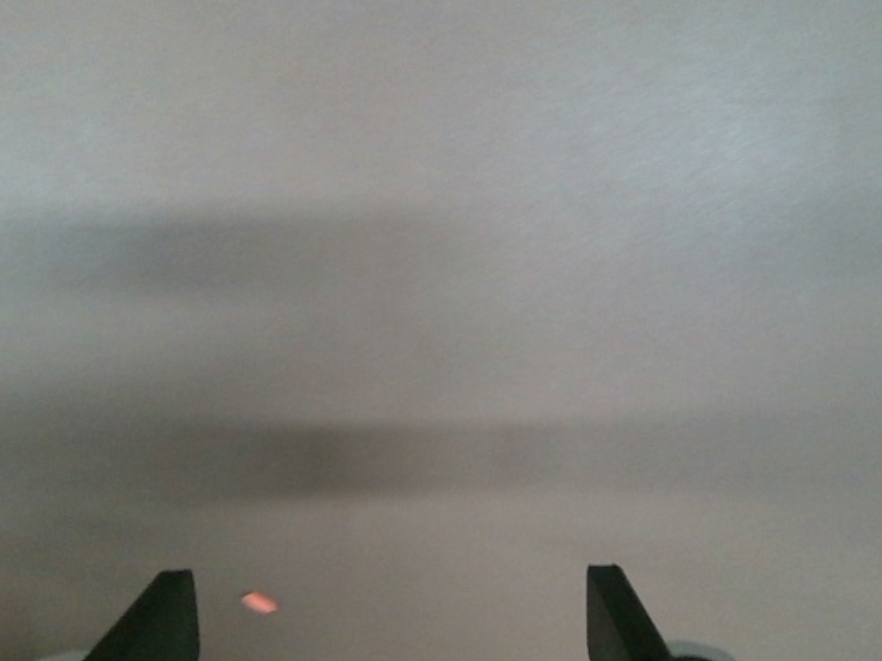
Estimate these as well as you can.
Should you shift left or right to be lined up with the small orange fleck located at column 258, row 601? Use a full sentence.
To line up with the small orange fleck located at column 258, row 601, the gripper must shift left.
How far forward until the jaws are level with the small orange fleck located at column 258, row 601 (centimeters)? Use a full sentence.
Depth-wise, along the approach, the small orange fleck located at column 258, row 601 lies in front of the fingers by 11.7 cm.
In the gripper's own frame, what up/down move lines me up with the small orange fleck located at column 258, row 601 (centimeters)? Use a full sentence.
The up/down offset of the small orange fleck located at column 258, row 601 from the tool axis, in the end effector's frame, is 6.9 cm down.
